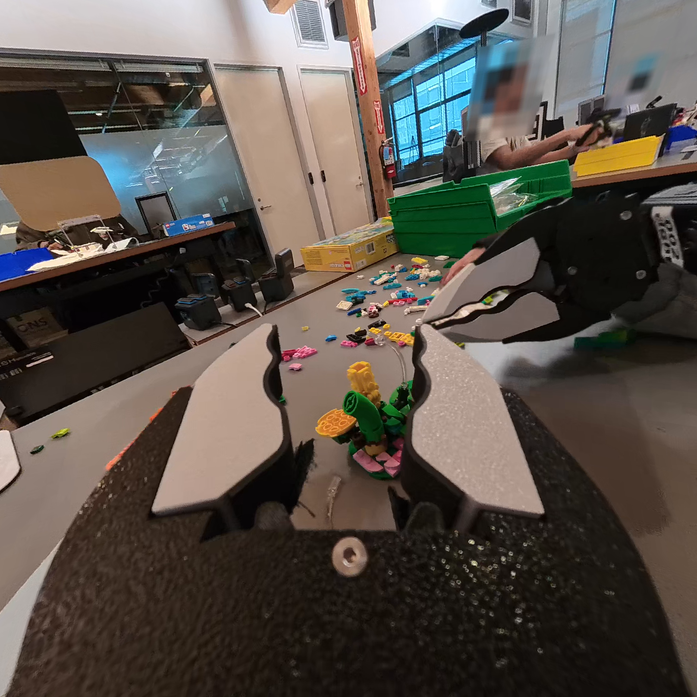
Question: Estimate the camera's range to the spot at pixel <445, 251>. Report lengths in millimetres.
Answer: 626 millimetres

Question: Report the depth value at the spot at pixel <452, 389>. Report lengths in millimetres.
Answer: 90 millimetres

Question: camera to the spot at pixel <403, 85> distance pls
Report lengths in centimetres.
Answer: 485.0 centimetres

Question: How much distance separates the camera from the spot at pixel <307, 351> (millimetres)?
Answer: 375 millimetres

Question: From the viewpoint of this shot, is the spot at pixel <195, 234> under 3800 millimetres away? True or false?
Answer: true

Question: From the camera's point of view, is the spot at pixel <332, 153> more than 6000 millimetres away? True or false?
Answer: false

